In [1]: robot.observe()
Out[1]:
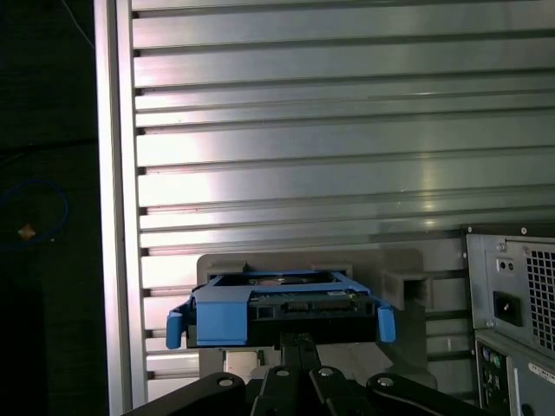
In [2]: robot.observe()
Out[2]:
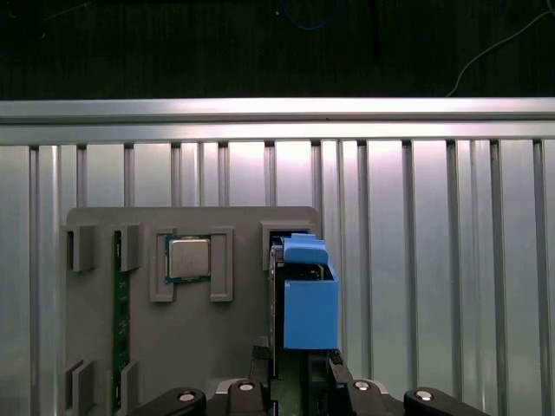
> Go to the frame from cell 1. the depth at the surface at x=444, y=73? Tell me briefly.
I'd estimate 341mm.
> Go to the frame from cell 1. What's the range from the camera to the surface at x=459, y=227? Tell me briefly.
The depth is 337mm.
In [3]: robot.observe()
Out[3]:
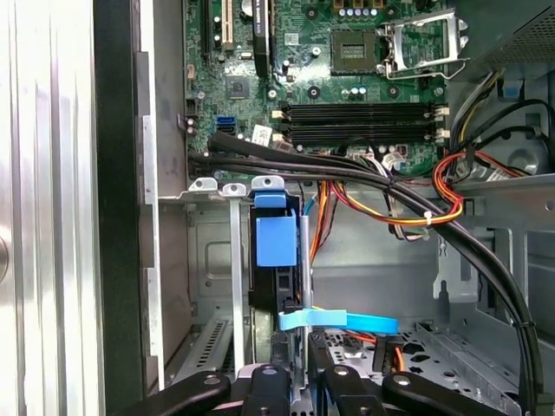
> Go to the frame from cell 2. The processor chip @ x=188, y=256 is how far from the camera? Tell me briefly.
Estimated at 273mm.
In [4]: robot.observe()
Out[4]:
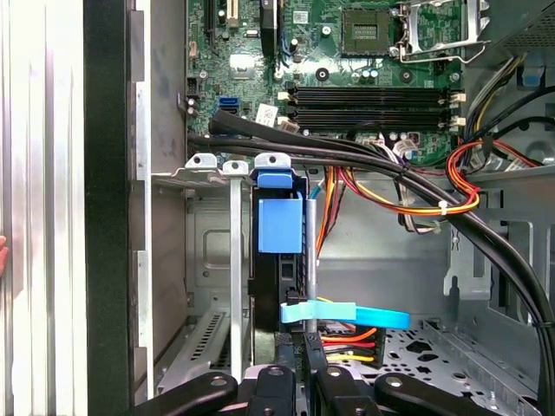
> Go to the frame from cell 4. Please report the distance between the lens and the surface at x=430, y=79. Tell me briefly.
304mm.
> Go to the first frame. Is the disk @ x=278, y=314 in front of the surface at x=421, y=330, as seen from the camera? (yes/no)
Yes
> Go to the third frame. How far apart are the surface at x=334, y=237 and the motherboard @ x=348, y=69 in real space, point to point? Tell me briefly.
Looks like 161mm.
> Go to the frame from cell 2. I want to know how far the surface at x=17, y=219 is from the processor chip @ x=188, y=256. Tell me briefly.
They're about 149mm apart.
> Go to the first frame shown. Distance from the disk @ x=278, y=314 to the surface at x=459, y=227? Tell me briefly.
They're about 241mm apart.
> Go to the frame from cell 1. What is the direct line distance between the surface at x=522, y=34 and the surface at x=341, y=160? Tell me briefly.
It's about 226mm.
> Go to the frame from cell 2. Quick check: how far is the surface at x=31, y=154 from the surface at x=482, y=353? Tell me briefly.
About 424mm, straight-line.
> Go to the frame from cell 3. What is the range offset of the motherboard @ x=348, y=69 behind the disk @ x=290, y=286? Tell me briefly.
The motherboard @ x=348, y=69 is farther by 133mm.
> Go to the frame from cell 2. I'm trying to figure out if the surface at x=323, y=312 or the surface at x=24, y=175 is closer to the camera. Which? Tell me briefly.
The surface at x=323, y=312.
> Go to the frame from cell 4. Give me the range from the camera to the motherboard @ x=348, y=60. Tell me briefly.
About 303mm.
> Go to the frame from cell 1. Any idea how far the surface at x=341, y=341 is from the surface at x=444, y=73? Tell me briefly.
That's roughly 295mm.
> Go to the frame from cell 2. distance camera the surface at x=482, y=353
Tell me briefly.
Close to 297mm.
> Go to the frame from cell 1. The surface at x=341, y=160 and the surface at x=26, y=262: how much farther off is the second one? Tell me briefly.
It's 762mm farther away.
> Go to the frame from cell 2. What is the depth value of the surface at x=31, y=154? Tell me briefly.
Its depth is about 286mm.
